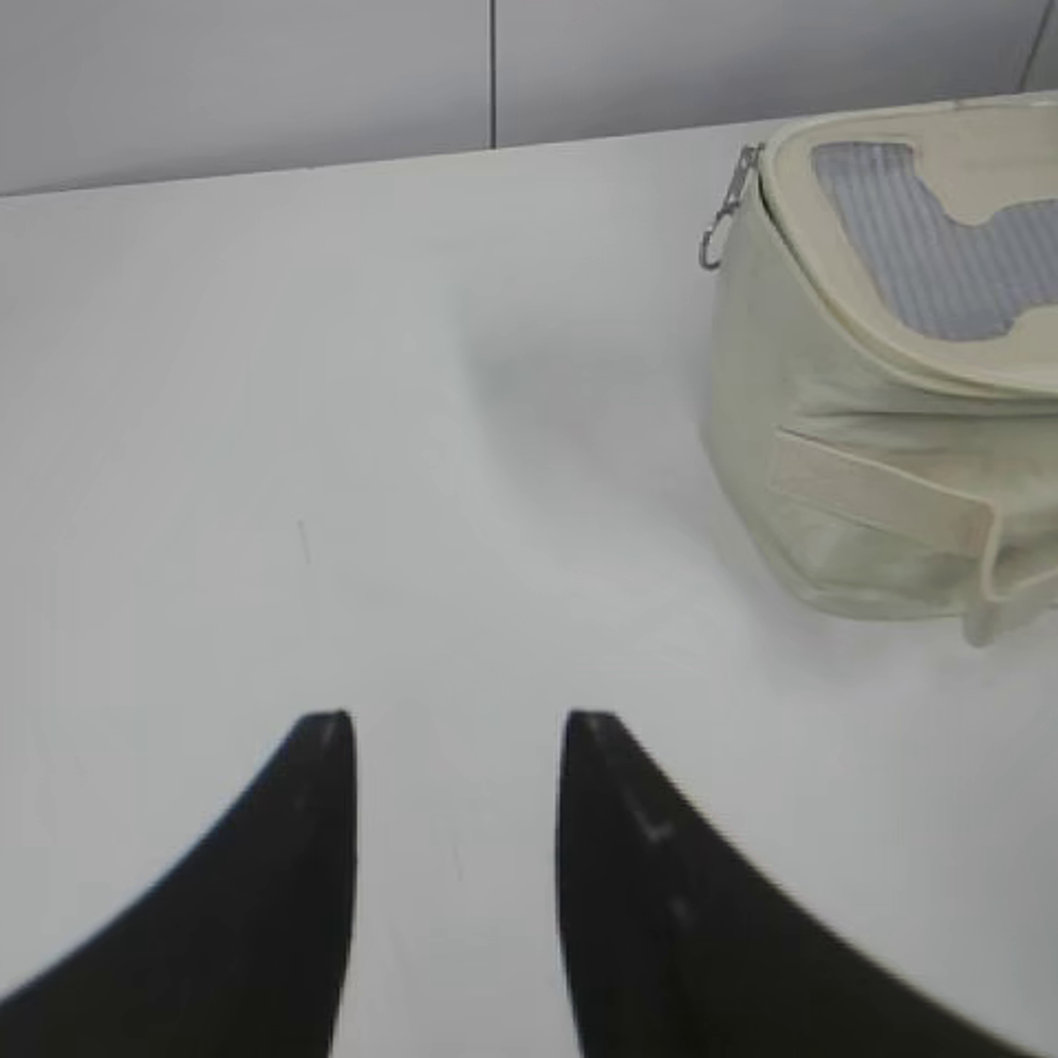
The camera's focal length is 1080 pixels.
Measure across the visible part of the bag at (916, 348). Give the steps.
Real size: about 19.6 cm
Edge pixels: (916, 106), (916, 618)
Size in the image = 618 - 106 = 512 px
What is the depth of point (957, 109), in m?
0.41
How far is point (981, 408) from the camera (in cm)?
33.6
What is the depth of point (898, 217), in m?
0.38
